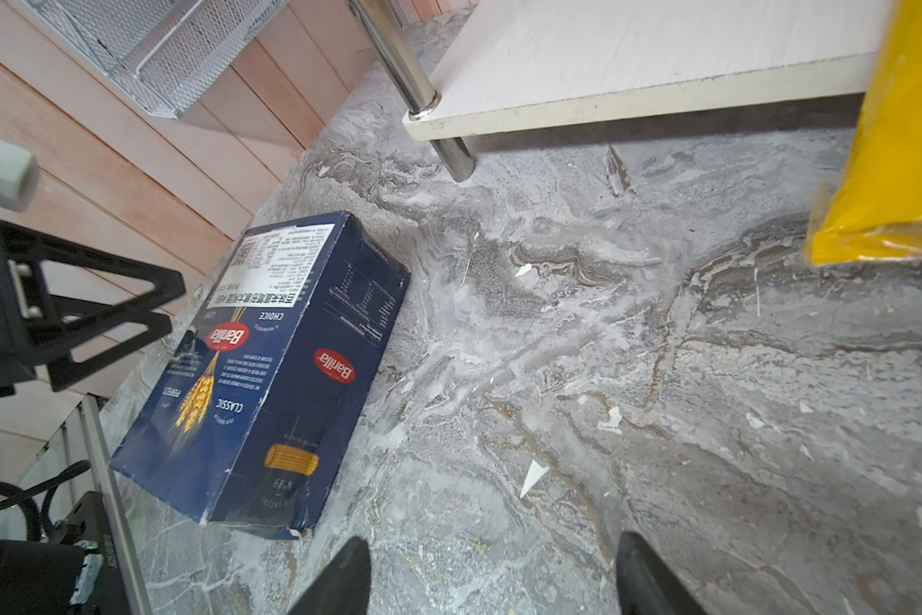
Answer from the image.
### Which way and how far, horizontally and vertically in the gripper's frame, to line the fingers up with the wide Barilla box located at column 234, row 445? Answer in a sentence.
It's 13.7 cm left and 5.8 cm down in the gripper's frame.

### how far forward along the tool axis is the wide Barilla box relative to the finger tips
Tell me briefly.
10.4 cm from the fingertips.

